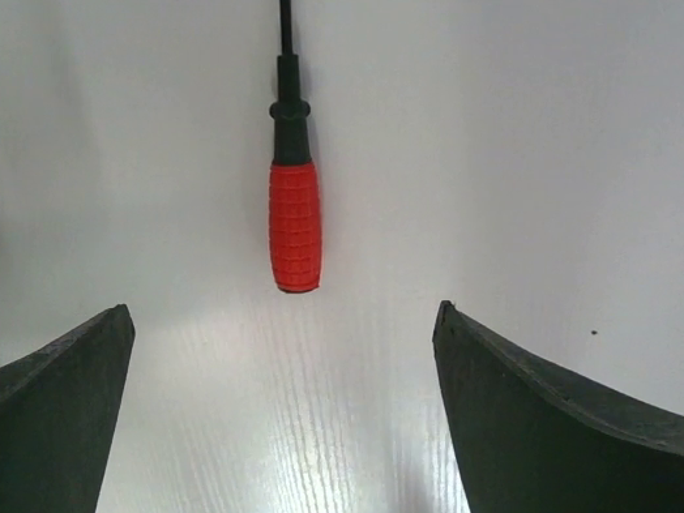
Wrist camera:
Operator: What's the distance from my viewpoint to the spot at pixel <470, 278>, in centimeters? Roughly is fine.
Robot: Somewhere near 27 centimeters.
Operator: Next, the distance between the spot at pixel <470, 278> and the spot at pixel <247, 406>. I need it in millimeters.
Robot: My estimate is 132 millimeters.
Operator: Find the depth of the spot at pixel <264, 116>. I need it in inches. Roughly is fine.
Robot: It's roughly 9 inches from the lens.
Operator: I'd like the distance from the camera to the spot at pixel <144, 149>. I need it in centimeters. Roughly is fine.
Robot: Depth: 24 centimeters.
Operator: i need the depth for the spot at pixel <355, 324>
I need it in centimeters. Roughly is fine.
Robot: Close to 27 centimeters.
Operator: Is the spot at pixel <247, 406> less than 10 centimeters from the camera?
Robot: No.
